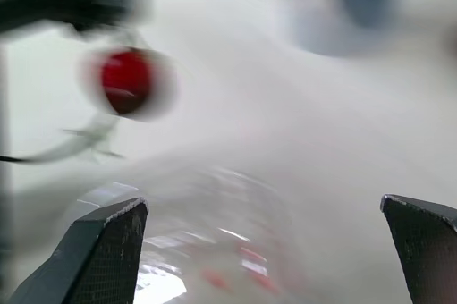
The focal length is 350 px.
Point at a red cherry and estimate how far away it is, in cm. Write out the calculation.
Position in the image: (128, 69)
Opposite edges: (120, 52), (137, 111)
Apparent span = sqrt((137 - 120)^2 + (111 - 52)^2) = 61 px
Actual span: about 2.6 cm
Depth = focal length * actual span / apparent span = 350 * 2.6 / 61 = 14.9 cm
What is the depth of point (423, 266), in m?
0.081
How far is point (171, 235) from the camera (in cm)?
32.1
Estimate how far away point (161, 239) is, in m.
0.319
